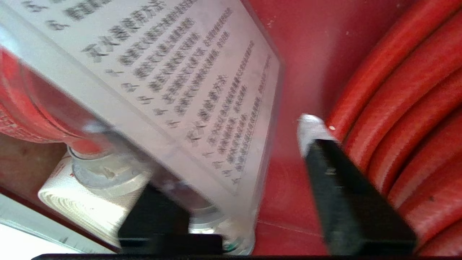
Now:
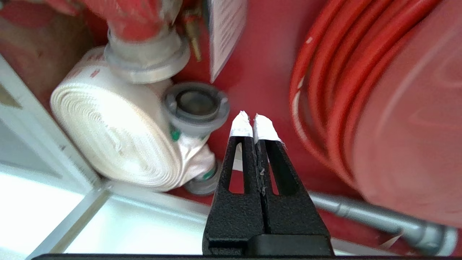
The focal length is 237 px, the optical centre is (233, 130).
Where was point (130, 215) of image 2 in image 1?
out of view
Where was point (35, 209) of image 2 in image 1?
out of view
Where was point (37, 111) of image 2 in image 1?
[25, 215]
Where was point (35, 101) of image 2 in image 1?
[20, 206]
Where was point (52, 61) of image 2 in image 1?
[41, 152]
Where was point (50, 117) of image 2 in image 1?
[44, 215]
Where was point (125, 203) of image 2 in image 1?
out of view
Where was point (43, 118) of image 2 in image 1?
[35, 220]
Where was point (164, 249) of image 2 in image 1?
out of view
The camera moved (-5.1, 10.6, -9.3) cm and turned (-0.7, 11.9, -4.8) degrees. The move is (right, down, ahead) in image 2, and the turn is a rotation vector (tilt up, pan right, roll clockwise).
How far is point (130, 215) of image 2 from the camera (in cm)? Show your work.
Match in image 1: out of view, so can't triangulate
Estimated depth ≈ 47.8 cm
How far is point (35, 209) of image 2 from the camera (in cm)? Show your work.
Match in image 1: out of view, so can't triangulate
Estimated depth ≈ 51.3 cm
